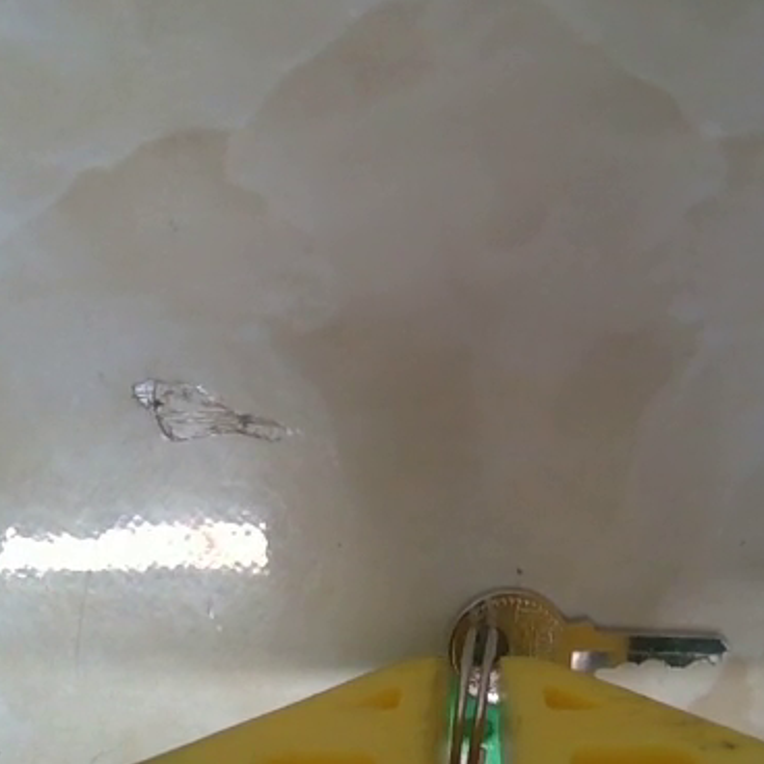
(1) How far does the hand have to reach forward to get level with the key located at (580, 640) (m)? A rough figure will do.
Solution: 0.01 m
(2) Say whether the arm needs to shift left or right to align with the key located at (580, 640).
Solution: right
